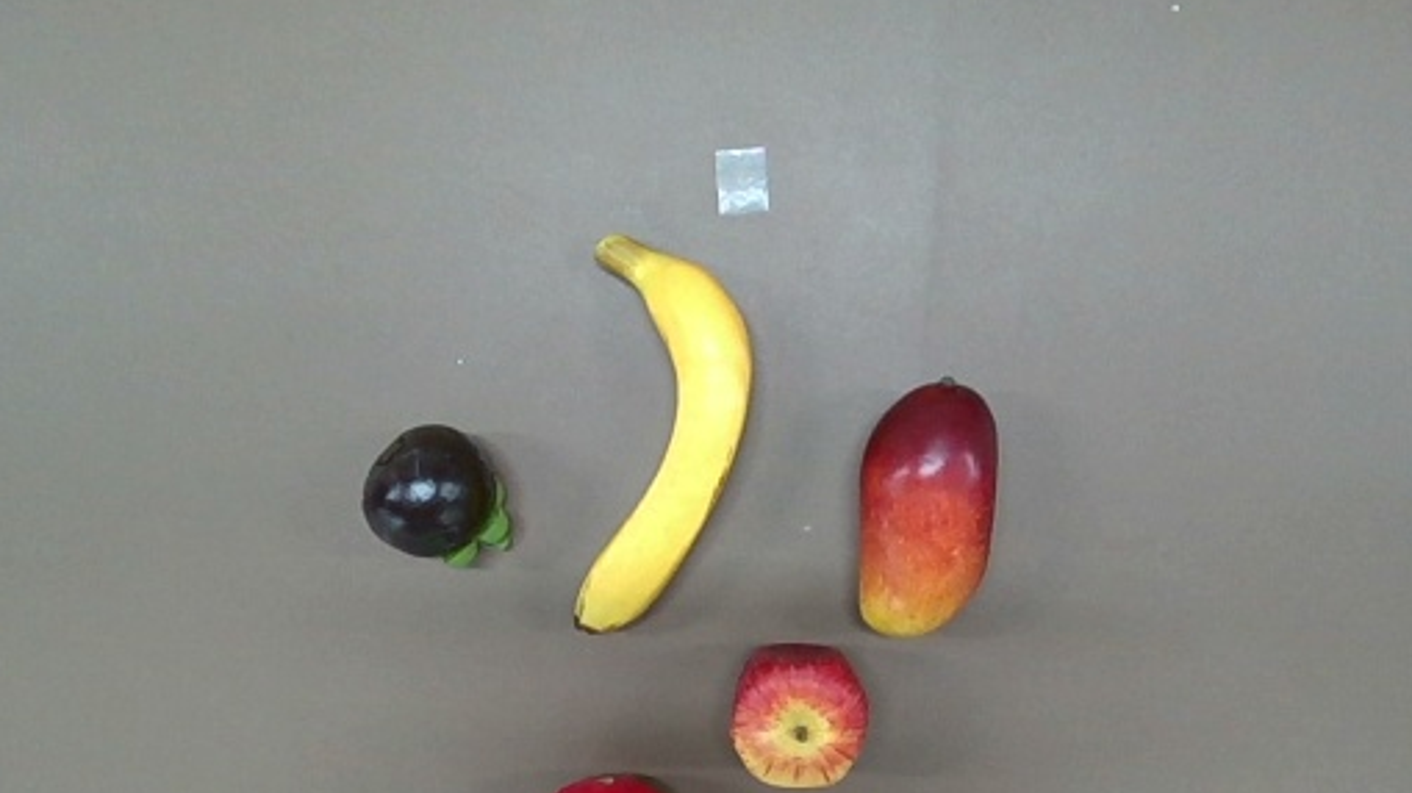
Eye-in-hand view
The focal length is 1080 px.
Q: If the image were rotated 180 degrees, which side of the fruit at pixel (x=927, y=486) would the banana be on, left or right?
A: right
Q: If the camera pans steadily, which direction, right or left, keeps the fruit at pixel (x=927, y=486) in view the longest?
A: right
Q: In image coordinates where y increases downward, which object has the bigger y value: the banana or the fruit at pixel (x=927, y=486)?
A: the fruit
